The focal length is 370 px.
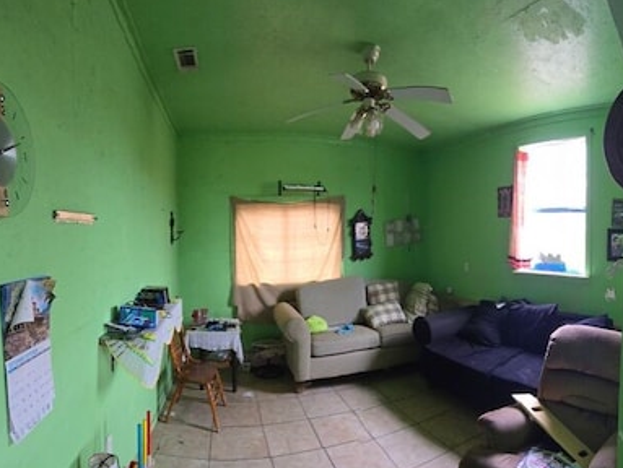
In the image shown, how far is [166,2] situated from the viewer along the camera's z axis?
193 cm

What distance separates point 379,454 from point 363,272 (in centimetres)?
249

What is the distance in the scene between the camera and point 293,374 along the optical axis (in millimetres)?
3398

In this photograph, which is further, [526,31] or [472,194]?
[472,194]

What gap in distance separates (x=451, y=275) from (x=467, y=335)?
1.18 metres

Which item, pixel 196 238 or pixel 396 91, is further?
pixel 196 238

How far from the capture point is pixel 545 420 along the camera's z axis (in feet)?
5.50

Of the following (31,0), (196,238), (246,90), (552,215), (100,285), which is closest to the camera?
(31,0)

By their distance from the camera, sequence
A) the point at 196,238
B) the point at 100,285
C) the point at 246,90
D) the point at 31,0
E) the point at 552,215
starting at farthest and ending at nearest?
the point at 196,238 → the point at 552,215 → the point at 246,90 → the point at 100,285 → the point at 31,0

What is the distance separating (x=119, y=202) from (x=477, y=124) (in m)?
3.36

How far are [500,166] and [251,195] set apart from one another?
2.72 metres

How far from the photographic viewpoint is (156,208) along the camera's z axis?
3.01m

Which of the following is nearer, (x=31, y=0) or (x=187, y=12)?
(x=31, y=0)

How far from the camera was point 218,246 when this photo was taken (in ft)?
13.8

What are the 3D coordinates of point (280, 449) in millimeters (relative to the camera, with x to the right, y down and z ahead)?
(-210, 1520, 2391)

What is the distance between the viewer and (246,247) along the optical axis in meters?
4.20

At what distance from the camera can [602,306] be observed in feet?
10.0

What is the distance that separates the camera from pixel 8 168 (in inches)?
42.0

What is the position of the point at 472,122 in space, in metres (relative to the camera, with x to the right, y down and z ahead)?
(1.63, -1.07, 3.75)

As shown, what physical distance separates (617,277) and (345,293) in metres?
2.52

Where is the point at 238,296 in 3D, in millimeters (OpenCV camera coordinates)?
(-815, 753, 4140)

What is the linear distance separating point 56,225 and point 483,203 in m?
3.93

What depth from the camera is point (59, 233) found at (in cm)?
136
